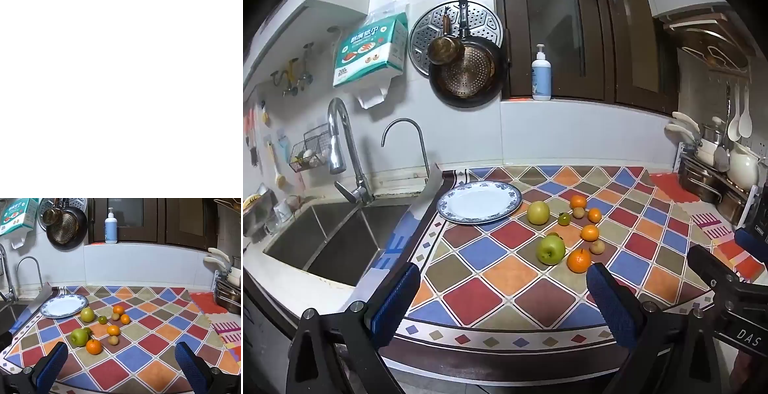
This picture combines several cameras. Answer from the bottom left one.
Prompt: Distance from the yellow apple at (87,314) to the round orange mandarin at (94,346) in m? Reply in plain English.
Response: Roughly 0.148 meters.

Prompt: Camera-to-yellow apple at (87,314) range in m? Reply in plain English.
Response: The yellow apple at (87,314) sits about 0.422 meters away.

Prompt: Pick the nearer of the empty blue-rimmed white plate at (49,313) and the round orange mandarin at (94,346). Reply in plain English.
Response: The round orange mandarin is the nearer one.

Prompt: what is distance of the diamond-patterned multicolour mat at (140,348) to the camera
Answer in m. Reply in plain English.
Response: The depth is 0.326 meters.

